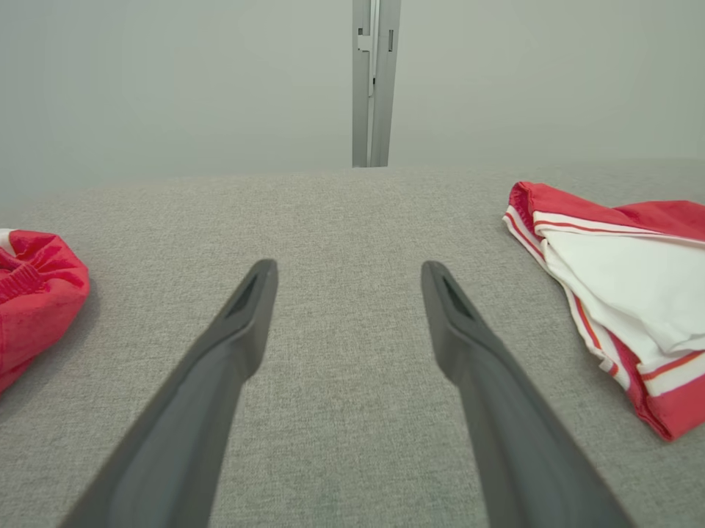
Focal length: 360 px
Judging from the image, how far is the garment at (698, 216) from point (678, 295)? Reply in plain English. Looks like 13 centimetres.
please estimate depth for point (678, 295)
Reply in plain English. It's 23 centimetres away.
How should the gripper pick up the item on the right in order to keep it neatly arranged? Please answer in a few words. Gently, supporting its folded layers.
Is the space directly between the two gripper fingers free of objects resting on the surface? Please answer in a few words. Yes, it is clear.
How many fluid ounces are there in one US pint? One US pint contains 16 US fluid ounces.
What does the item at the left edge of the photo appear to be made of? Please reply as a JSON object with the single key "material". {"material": "fabric"}
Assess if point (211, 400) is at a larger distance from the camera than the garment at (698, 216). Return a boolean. false
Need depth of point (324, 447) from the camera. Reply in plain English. Estimated at 18 centimetres.
